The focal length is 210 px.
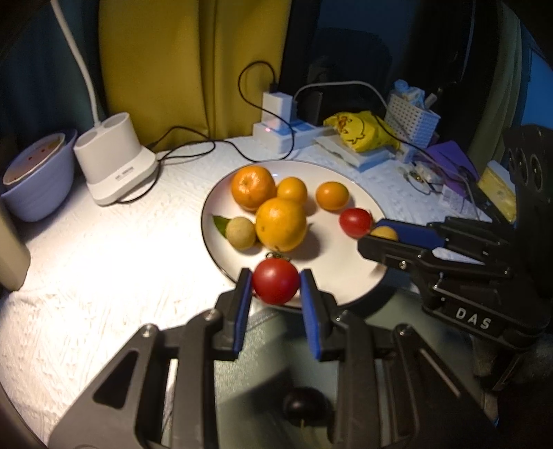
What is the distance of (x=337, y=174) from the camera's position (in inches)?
9.41

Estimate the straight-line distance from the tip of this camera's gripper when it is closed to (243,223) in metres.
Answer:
0.059

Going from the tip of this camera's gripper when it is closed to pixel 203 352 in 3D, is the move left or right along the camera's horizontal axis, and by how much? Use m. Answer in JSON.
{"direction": "left", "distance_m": 0.023}

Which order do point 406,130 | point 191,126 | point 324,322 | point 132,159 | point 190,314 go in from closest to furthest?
point 324,322 < point 190,314 < point 132,159 < point 191,126 < point 406,130

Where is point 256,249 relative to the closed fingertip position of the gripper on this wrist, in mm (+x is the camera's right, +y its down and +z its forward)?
(-16, -12, 52)

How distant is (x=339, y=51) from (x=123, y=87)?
0.427 metres

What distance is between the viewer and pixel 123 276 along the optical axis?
0.147 meters

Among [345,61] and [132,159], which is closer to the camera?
[132,159]

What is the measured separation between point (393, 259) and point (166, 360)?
0.435 ft

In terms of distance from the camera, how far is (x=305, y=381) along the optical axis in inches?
4.50

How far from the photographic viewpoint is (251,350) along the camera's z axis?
127mm

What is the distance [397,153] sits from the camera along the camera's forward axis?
0.359 m

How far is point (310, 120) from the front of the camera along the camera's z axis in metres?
0.342

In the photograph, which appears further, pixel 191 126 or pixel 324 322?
pixel 191 126

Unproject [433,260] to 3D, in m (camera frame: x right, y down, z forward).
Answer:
(0.089, 0.021, 0.094)

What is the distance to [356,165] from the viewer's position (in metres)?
0.297

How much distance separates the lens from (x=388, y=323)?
147 millimetres

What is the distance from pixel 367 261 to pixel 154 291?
186 millimetres

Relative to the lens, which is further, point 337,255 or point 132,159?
point 132,159

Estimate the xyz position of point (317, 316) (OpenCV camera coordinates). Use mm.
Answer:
(17, 38, 78)

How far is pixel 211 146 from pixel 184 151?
43mm

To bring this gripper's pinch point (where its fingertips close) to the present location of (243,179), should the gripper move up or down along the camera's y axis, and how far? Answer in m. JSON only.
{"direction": "up", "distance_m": 0.076}

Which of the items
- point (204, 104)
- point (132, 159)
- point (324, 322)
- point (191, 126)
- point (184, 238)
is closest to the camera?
point (324, 322)

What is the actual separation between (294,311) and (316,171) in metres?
0.171

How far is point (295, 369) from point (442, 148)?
20.75 inches

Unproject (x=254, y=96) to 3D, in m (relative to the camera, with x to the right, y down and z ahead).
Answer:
(-0.032, -0.197, 0.288)

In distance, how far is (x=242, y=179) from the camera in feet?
0.637
